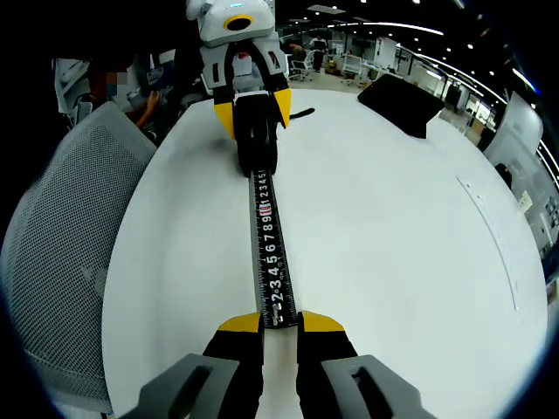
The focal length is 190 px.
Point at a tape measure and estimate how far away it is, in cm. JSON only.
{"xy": [278, 310], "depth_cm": 11.7}
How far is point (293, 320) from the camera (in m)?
0.112
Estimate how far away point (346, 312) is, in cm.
12.6
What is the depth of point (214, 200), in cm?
19.4
